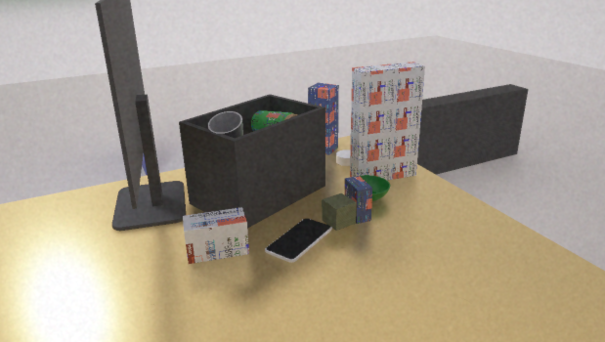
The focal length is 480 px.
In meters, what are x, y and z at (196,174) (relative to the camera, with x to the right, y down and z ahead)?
(-0.253, 0.008, 1.144)

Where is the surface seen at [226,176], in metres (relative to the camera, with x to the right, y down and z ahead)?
(-0.170, 0.012, 1.063)

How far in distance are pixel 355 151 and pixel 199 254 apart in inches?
20.00

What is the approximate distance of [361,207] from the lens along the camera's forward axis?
109.9cm

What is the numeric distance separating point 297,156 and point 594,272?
0.662 m

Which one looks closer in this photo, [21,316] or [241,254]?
[21,316]

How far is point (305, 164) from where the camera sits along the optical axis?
1.203 m

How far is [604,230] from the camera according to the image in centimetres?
218.5

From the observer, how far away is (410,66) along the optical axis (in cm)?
120.5

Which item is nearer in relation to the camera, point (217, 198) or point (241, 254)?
point (241, 254)

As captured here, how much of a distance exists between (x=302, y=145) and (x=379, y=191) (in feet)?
0.788

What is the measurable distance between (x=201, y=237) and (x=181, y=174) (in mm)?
455

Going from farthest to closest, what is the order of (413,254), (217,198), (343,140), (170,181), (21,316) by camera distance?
(343,140), (170,181), (217,198), (413,254), (21,316)

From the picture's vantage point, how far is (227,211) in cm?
101.7

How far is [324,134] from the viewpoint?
1227 mm

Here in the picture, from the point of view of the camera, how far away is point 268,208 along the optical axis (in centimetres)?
114.2

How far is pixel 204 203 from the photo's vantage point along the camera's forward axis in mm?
1164
